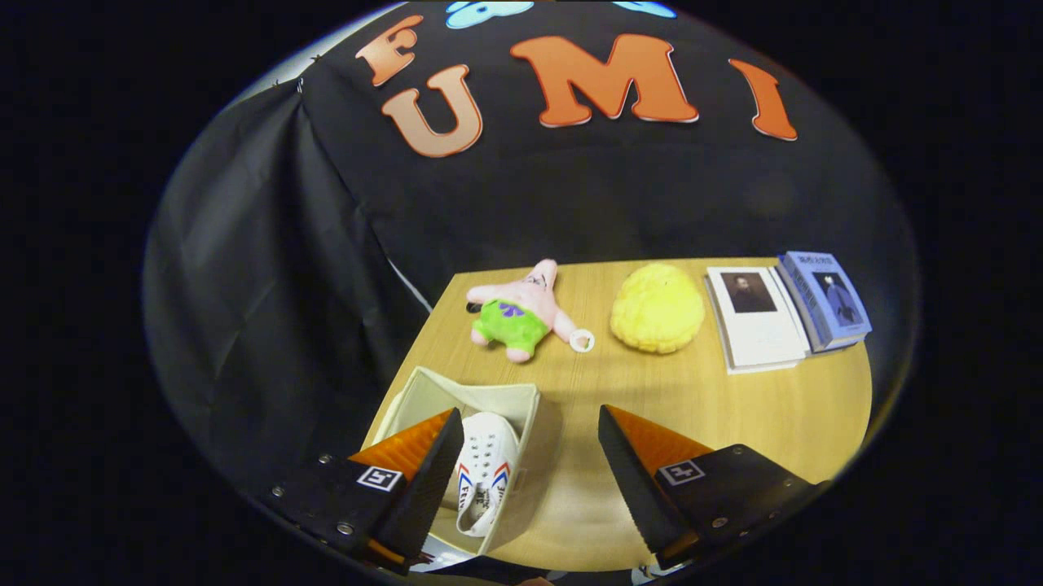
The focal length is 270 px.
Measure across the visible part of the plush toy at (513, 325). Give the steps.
True size ≈ 21.1 cm
Edges: (474, 341), (559, 308)
Size in pixels = √((559 − 474)² + (341 − 308)²) = 91 px
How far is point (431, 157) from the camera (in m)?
0.658
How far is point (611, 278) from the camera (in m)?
0.693
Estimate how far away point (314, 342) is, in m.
0.623
